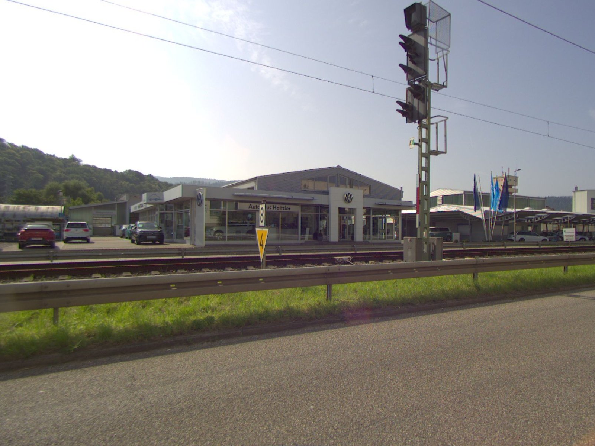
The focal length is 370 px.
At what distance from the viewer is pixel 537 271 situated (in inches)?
372

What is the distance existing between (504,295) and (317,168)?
25.4 meters

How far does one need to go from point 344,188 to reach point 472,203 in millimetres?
19901

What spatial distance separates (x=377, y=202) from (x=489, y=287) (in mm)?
26960

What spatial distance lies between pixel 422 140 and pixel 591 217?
61817 mm

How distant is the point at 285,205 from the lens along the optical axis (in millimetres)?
30213

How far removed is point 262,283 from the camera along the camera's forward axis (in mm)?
5686

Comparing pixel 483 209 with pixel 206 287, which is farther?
pixel 483 209

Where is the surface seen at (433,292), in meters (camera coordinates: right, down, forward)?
(2.61, 1.29, 6.96)

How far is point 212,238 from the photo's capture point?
89.5 feet

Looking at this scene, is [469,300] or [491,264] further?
[491,264]

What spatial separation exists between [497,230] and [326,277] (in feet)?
159

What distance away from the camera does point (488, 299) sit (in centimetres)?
735

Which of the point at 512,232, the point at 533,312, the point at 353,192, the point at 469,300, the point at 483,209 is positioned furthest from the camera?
the point at 483,209

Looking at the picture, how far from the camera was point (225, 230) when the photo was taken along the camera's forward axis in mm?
27763

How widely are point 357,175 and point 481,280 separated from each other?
26.9 meters

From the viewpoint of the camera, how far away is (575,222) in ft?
183

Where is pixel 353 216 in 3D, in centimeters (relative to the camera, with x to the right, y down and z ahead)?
(498, -58, 3256)

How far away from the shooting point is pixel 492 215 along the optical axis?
1665 inches

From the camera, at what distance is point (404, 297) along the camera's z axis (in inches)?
259

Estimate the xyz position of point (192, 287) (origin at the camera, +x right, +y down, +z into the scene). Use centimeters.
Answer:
(-148, 88, 519)

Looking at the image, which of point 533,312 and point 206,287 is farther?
point 533,312

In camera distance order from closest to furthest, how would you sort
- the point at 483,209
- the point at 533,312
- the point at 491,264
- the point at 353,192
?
the point at 533,312 < the point at 491,264 < the point at 353,192 < the point at 483,209
